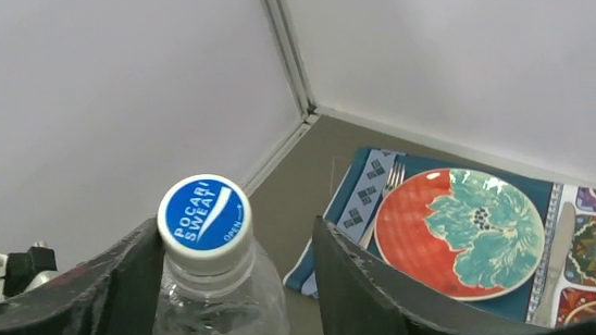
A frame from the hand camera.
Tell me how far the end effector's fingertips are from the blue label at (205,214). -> 2.4 centimeters
